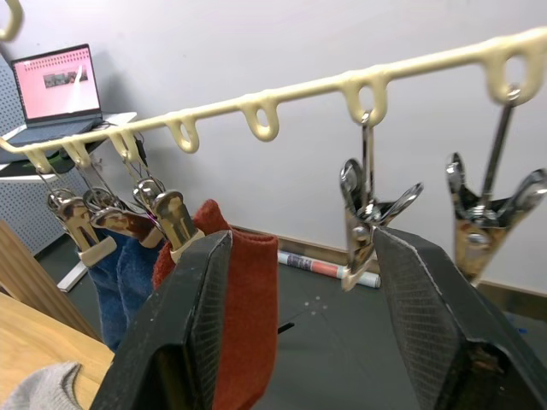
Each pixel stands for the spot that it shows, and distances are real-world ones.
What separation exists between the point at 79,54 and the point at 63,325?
1.01 meters

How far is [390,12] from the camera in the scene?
2.359ft

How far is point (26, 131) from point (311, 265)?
113.6 cm

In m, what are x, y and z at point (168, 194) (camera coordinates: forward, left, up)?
(0.153, 0.048, 0.004)

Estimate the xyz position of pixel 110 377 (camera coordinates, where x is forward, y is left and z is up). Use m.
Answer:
(0.056, 0.028, -0.030)

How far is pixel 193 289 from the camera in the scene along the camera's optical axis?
2.70 inches

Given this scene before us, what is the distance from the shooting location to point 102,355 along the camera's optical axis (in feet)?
1.20

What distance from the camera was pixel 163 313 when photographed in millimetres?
64

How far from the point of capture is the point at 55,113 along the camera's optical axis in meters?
1.17

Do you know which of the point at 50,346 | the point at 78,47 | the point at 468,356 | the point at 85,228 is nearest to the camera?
the point at 468,356

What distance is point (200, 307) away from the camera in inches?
2.63

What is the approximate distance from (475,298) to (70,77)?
1363 mm

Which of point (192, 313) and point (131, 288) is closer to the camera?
point (192, 313)

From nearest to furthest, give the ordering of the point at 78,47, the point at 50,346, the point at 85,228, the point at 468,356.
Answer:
the point at 468,356, the point at 85,228, the point at 50,346, the point at 78,47

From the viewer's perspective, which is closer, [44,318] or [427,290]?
[427,290]

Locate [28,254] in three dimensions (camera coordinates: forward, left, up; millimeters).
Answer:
(465, 344, -72)

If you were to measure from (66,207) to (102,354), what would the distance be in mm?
267

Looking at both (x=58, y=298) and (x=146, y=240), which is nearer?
(x=146, y=240)

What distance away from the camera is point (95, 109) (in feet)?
3.68

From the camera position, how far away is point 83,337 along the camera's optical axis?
15.32 inches

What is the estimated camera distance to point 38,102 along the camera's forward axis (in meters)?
1.18

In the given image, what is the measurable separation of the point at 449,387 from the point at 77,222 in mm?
187
